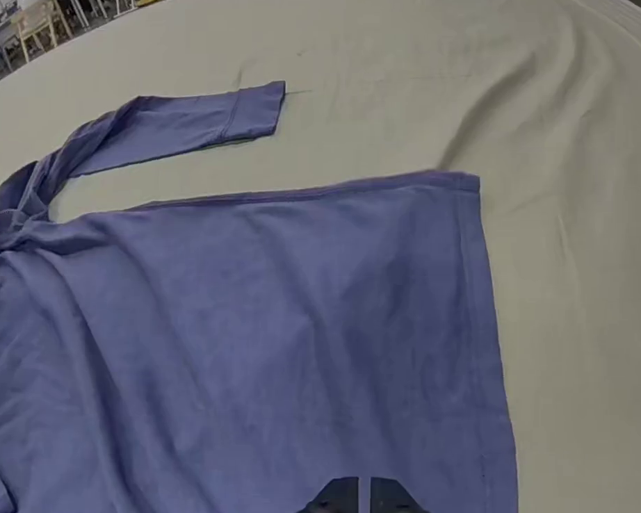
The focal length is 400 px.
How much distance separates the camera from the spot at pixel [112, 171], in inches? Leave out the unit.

14.8

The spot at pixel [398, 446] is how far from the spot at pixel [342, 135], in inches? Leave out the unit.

9.9

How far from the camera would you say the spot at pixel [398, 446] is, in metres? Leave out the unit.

0.169

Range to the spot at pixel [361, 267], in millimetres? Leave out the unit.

234

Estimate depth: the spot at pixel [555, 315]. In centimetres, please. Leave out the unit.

19.5

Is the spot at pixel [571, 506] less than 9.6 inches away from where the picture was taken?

Yes.

